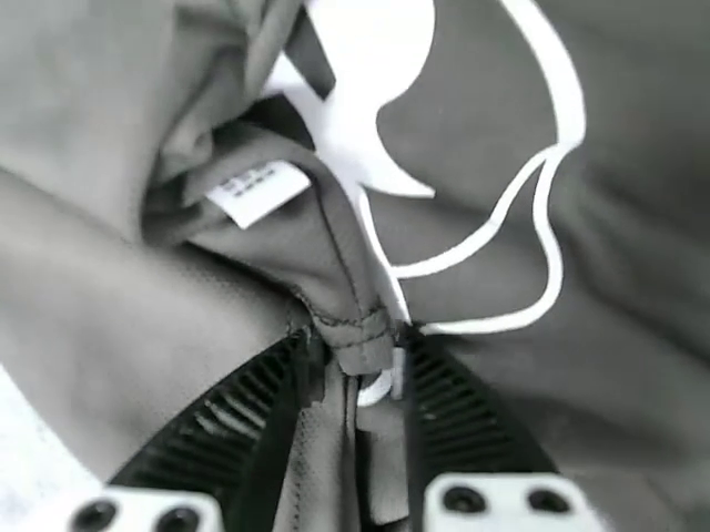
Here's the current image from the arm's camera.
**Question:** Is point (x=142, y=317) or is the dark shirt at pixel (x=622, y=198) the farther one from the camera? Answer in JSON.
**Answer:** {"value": "point (x=142, y=317)"}

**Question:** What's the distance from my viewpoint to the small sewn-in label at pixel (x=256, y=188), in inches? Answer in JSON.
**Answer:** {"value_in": 5.5}

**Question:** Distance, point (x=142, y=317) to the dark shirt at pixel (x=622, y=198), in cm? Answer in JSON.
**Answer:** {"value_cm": 14.6}

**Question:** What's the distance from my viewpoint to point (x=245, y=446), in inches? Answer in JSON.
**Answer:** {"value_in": 4.7}

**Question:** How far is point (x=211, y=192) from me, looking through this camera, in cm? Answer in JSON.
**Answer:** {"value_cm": 13.9}

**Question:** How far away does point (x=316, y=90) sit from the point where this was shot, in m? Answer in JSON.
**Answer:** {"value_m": 0.109}

